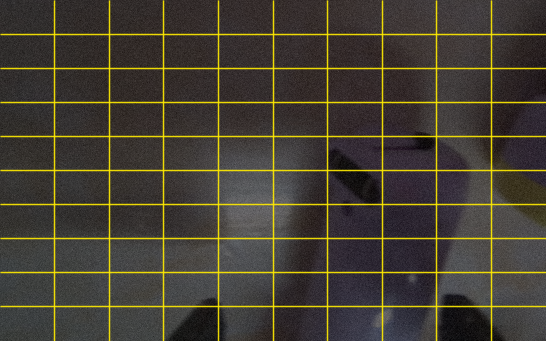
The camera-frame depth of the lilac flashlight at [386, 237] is 78 mm.
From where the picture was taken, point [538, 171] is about 89 mm away.
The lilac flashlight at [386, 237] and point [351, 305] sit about 21 mm from each other.
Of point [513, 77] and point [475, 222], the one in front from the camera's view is point [513, 77].
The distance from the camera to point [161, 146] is 98 mm.
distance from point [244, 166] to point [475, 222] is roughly 94 mm
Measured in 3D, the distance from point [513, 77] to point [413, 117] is 37 mm.
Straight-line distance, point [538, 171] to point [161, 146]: 108 mm.
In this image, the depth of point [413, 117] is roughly 102 mm.
